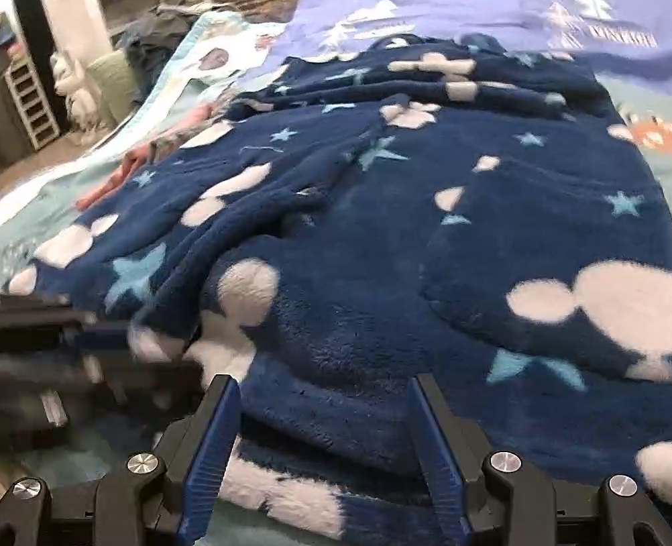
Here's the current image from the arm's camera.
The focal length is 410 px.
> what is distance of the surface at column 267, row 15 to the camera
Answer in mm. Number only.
1245
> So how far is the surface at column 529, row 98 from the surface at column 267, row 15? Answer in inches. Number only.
49.6
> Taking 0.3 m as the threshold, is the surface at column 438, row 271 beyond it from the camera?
no
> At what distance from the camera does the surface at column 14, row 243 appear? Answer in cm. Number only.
57.5
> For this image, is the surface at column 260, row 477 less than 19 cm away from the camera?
yes
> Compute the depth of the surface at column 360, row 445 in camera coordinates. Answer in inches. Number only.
5.1
